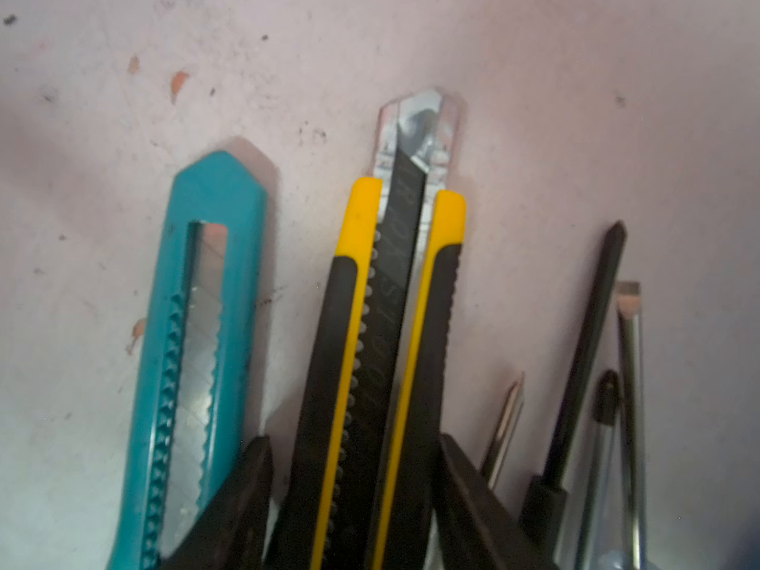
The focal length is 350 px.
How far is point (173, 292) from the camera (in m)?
0.087
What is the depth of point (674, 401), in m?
0.095
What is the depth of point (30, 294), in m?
0.097
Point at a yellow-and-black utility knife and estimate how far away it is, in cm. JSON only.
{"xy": [357, 505], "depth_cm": 8.4}
